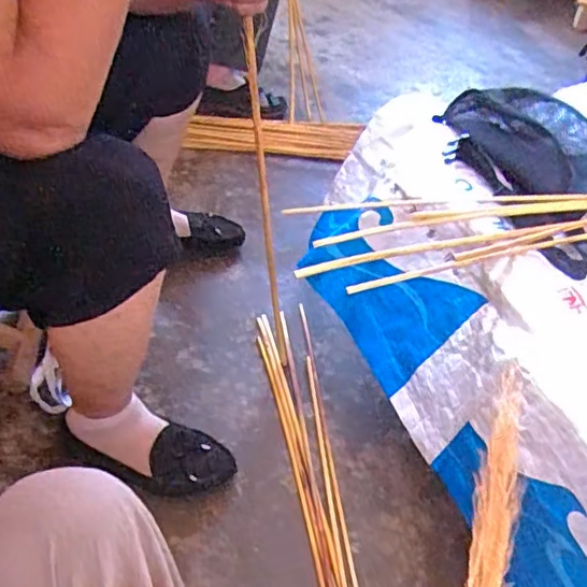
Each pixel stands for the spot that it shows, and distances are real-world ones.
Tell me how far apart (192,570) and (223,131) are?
0.911 m

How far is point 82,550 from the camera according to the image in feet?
1.361

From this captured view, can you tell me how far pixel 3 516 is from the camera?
1.375 ft

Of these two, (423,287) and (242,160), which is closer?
(423,287)

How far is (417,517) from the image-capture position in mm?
805

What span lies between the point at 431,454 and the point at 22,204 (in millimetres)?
530

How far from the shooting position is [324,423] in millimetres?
913

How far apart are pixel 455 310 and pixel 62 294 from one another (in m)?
0.472

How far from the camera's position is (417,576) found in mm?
752

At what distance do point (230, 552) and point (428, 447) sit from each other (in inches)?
11.23

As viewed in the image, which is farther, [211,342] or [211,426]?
[211,342]

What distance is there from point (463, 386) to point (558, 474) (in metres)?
0.142

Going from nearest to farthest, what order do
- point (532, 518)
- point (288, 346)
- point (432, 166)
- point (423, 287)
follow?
point (532, 518) → point (423, 287) → point (432, 166) → point (288, 346)

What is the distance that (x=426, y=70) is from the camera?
5.646 feet

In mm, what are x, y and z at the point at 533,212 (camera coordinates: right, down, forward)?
(295, -100, 741)

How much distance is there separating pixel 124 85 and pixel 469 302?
21.65 inches

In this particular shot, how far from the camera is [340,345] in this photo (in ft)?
3.311

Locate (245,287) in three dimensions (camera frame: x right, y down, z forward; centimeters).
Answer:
(-8.5, -1.0, 112.0)

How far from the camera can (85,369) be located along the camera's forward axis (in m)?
0.683

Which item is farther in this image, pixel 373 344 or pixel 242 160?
pixel 242 160

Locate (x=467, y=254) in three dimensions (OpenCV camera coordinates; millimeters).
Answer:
(202, -46, 705)

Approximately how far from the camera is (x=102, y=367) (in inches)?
26.85

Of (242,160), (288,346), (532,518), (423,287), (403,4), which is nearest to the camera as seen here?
(532,518)
